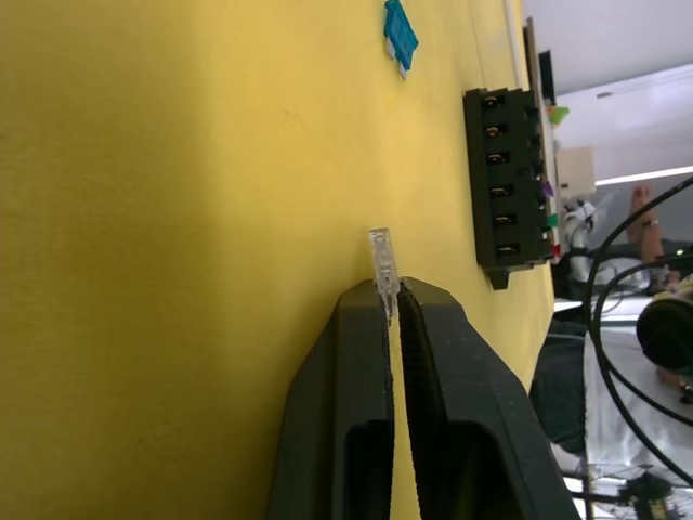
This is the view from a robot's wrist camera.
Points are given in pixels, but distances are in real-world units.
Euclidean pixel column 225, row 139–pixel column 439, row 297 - 5.0 cm.
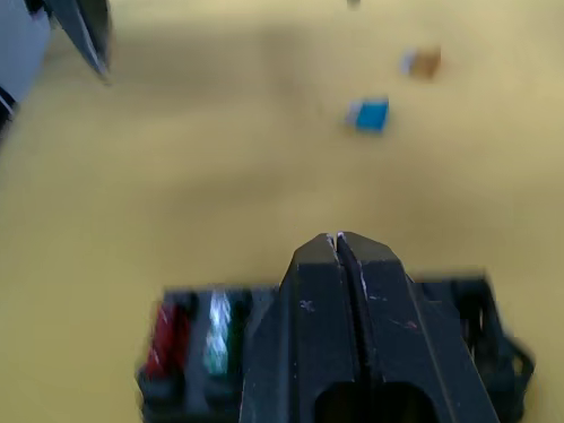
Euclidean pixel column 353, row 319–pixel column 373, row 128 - 13.8 cm.
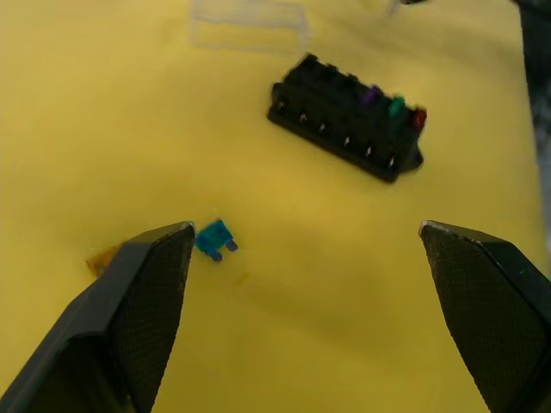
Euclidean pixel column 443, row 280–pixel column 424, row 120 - 14.3 cm.
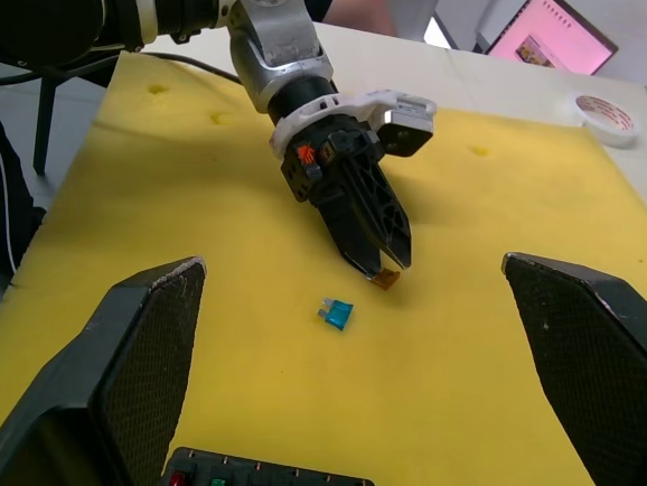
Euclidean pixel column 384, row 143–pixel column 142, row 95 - 21.0 cm.
